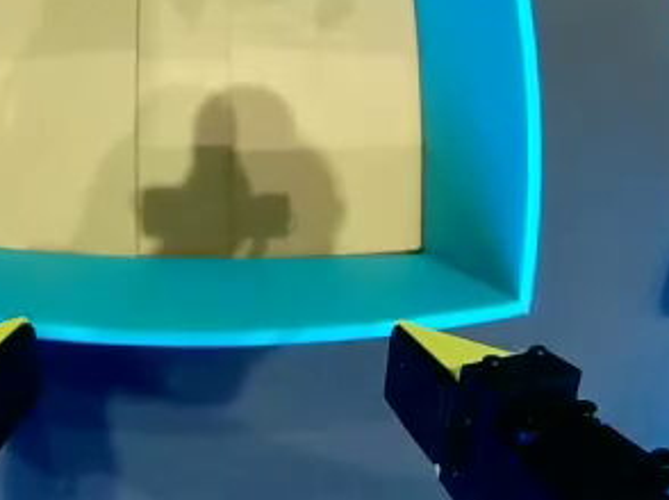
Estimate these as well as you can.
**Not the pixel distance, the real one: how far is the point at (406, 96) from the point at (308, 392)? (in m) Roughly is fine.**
0.24 m.

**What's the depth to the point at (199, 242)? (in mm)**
331 mm.

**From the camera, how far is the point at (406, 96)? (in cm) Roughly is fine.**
35 cm.

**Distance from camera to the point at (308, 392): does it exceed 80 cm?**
No.

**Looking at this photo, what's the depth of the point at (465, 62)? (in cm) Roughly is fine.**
28 cm.

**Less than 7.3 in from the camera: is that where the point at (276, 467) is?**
No.

